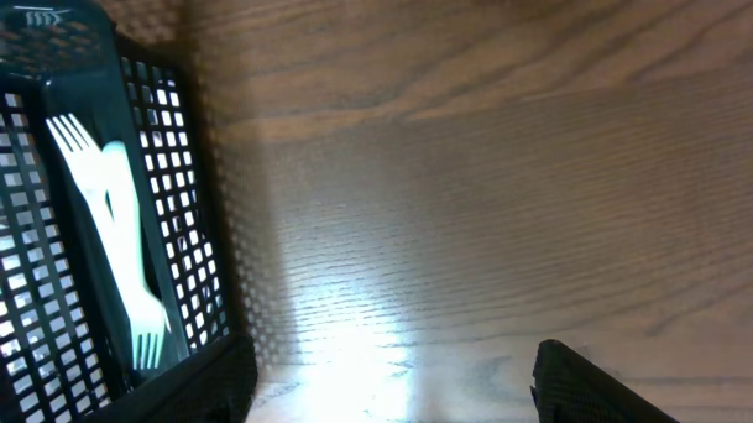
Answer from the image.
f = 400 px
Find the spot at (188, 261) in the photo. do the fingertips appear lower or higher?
Lower.

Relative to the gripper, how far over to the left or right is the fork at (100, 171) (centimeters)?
Left 20.3 centimeters.

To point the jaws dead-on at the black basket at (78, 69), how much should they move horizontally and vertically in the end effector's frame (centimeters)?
Left 20.7 centimeters; up 5.3 centimeters.

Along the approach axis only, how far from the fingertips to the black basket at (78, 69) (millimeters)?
205 millimeters.

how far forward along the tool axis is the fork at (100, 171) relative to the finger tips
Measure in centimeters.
19.1 centimeters.

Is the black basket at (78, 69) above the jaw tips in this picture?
Yes.

